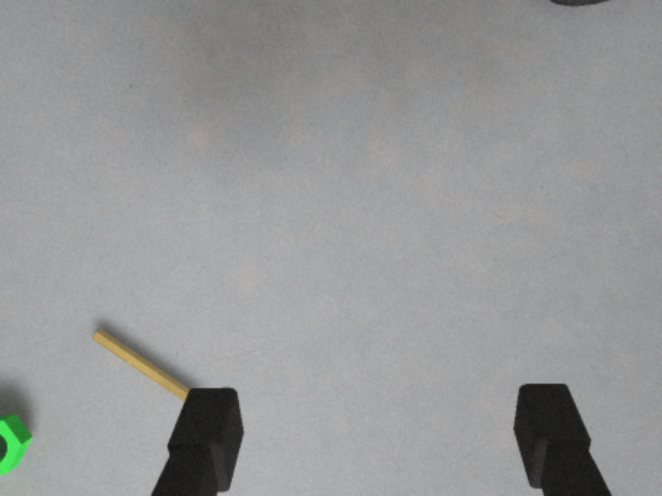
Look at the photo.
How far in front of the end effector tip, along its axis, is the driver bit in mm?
51 mm
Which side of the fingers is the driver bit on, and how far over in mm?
78 mm to the left
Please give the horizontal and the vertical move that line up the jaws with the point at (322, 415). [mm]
19 mm to the left; 57 mm down
